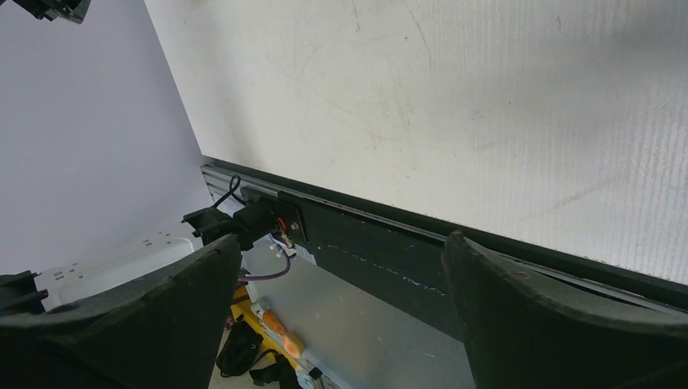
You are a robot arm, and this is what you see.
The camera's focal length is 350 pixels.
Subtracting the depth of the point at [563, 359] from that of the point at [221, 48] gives 464 mm.
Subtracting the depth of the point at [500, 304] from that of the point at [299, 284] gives 611 mm.
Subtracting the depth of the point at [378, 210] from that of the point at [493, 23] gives -190 mm.
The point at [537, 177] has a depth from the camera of 267 mm.
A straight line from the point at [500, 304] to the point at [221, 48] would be 556 mm long.
